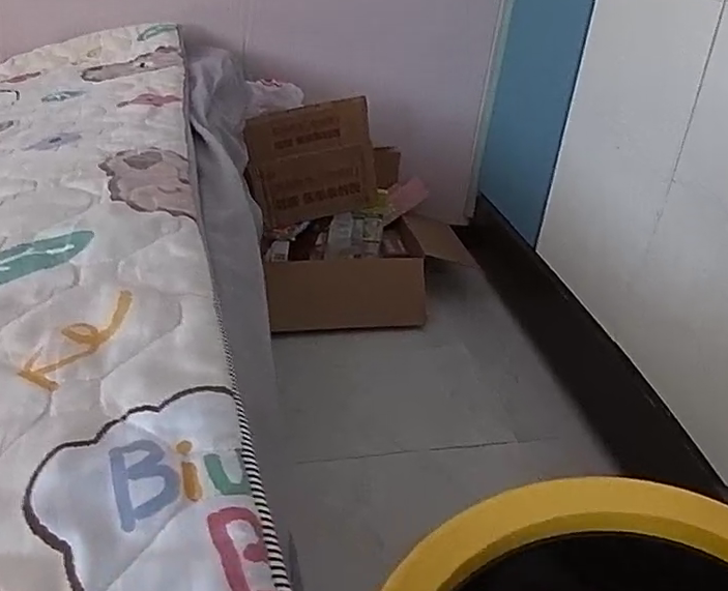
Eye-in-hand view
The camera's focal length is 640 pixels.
range to pixel 385,123	158 cm
camera-to-pixel 589,285 distance	116 cm
depth offset pixel 468,426 relative to pixel 560,544	87 cm
nearer to lens (pixel 321,475 / pixel 265,261)	pixel 321,475
depth at pixel 453,391	124 cm
distance pixel 453,391 to pixel 468,426	10 cm
true distance pixel 321,475 to pixel 560,544	78 cm
